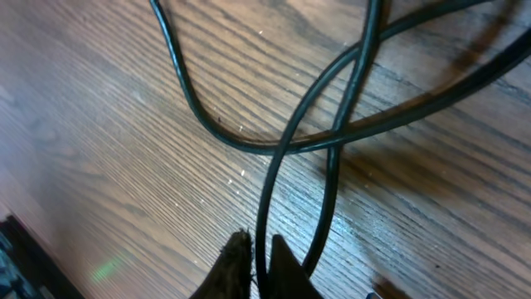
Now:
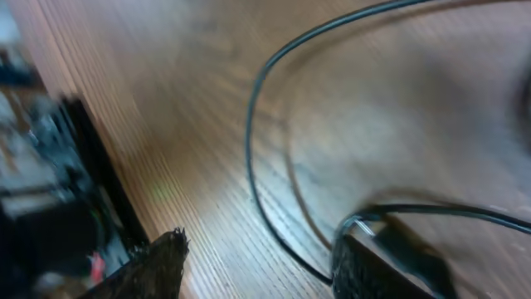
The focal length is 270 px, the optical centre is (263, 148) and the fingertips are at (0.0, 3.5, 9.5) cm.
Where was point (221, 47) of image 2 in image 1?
[50, 136]
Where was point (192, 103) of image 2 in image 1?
[61, 187]
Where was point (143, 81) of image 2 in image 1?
[32, 184]
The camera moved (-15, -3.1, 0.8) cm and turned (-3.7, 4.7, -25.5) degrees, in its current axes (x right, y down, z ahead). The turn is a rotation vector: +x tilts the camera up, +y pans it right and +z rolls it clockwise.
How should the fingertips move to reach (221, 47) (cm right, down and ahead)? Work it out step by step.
Match in image 1: (50, 136)
Lens distortion: small
Without the rotation = (50, 136) rotated by (3.7, -4.7, 25.5) degrees = (41, 14)
Disparity in x = 41 - 221 = -180 px
Pixels from centre = 41 - 263 = -222 px
Depth = (focal length * move right - pixels from centre * move ahead) / disparity = (270 * (-15) - (-222) * 0.8) / (-180) = (-4050 - (-177.6)) / (-180) = -3872.4 / (-180) = 21.5 cm
Right of the camera = (x - centre x) * depth / focal length = (221 - 263) * 21.5 / 270 = -3.3 cm
Down from the camera = (y - centre y) * depth / focal length = (47 - 148) * 21.5 / 270 = -8.0 cm
Offset = (right, down, depth) - fingertips = (-3.3, -8.0, 21.5) - (0.0, 3.5, 9.5) = (-3.3, -11.5, 12.0) cm
Between the fingers? no
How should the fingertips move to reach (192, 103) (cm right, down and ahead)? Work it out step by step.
Match in image 1: (61, 187)
Lens distortion: small
Without the rotation = (61, 187) rotated by (3.7, -4.7, 25.5) degrees = (31, 70)
Disparity in x = 31 - 192 = -161 px
Pixels from centre = 31 - 263 = -232 px
Depth = (focal length * move right - pixels from centre * move ahead) / disparity = (270 * (-15) - (-232) * 0.8) / (-161) = (-4050 - (-185.6)) / (-161) = -3864.4 / (-161) = 24.0 cm
Right of the camera = (x - centre x) * depth / focal length = (192 - 263) * 24.0 / 270 = -6.3 cm
Down from the camera = (y - centre y) * depth / focal length = (103 - 148) * 24.0 / 270 = -4.0 cm
Offset = (right, down, depth) - fingertips = (-6.3, -4.0, 24.0) - (0.0, 3.5, 9.5) = (-6.3, -7.5, 14.5) cm
Between the fingers? no
